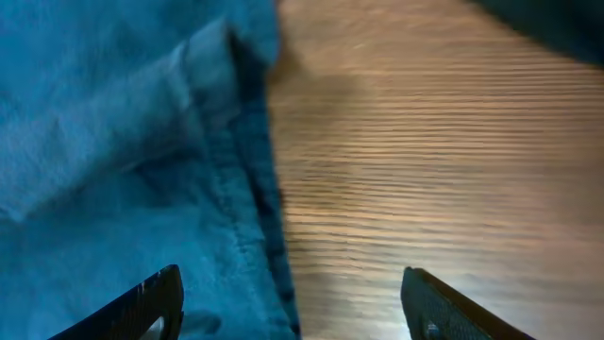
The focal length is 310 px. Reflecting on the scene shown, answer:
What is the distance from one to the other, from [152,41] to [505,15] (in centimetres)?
14.6

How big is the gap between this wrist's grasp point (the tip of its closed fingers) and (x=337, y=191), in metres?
0.048

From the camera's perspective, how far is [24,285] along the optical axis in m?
0.146

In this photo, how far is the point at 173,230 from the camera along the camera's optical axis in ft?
0.458

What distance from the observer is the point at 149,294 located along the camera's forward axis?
7.3cm

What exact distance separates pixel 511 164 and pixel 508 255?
39 mm

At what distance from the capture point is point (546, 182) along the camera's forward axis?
0.415ft

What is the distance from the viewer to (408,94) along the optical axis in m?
0.127

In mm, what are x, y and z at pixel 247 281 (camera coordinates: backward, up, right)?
(-137, -51, -23)

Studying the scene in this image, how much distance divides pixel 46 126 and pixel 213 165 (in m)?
0.080

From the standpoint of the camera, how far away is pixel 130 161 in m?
0.137

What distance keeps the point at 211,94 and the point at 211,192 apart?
0.042m

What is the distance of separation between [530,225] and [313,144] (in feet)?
0.322

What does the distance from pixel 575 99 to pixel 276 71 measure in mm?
123

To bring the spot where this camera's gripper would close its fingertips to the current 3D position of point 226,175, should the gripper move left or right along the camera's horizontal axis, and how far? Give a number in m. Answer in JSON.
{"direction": "left", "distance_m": 0.032}

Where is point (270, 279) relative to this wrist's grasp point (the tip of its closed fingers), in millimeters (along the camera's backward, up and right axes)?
(-42, -14, -13)

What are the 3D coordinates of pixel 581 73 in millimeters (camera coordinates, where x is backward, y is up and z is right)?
(-122, 39, 114)

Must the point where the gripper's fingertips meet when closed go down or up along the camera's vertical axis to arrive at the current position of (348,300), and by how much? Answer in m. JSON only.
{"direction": "down", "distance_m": 0.024}

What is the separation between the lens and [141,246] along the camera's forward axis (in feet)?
0.465

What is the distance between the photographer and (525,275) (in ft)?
0.428

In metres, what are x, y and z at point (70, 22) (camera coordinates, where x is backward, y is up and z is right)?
(-0.133, 0.065, -0.101)

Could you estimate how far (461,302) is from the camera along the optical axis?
0.069 metres
